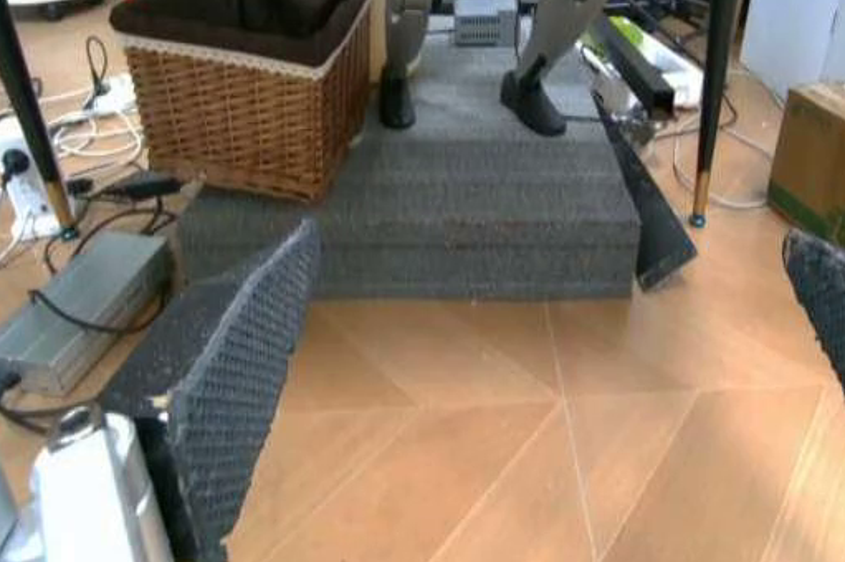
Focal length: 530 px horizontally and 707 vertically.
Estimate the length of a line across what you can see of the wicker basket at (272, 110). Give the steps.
Physical size ≈ 40.9 cm
Edges: (144, 127), (367, 98)
Size in pixels = √((367 - 144)² + (127 - 98)²) = 225 px
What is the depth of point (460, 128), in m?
1.125
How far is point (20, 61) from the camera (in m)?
0.877
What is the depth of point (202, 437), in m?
0.075
